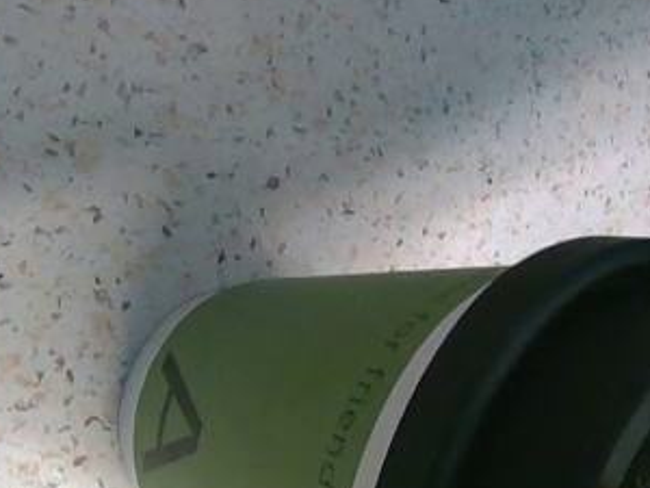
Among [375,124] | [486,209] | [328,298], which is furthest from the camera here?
[486,209]

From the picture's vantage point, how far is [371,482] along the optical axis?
98 mm

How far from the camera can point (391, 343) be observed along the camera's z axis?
112 millimetres

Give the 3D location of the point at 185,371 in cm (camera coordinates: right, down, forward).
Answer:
(-2.6, 2.4, 16.0)

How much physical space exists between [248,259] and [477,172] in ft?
0.270

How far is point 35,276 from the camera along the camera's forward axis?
0.174m

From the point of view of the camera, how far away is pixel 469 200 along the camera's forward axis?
0.248 m

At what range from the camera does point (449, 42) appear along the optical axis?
0.242m

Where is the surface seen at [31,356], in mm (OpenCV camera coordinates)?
(-61, 23, 174)

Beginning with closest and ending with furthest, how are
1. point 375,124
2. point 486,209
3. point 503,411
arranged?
point 503,411
point 375,124
point 486,209

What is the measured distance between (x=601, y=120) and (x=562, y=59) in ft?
0.091

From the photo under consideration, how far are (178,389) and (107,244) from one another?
42 mm

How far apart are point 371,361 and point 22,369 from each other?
0.303ft

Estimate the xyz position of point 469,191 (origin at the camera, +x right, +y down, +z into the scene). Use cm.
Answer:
(4.2, -1.5, 24.8)

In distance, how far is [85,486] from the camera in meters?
0.182

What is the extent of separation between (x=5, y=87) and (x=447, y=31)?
0.414ft

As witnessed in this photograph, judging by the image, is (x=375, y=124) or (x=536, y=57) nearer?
(x=375, y=124)

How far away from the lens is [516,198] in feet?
0.855

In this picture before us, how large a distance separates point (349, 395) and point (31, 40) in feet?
0.353

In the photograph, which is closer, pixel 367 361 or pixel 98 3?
pixel 367 361

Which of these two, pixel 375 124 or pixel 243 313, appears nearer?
pixel 243 313

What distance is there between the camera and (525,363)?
99 mm

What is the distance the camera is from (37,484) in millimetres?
176
